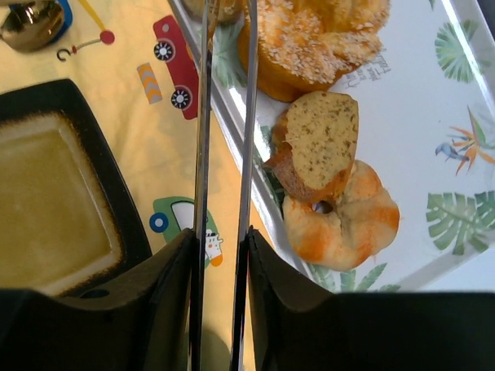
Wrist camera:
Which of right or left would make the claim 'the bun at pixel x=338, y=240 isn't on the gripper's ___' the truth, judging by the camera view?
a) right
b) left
b

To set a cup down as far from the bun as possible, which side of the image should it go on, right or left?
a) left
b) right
a

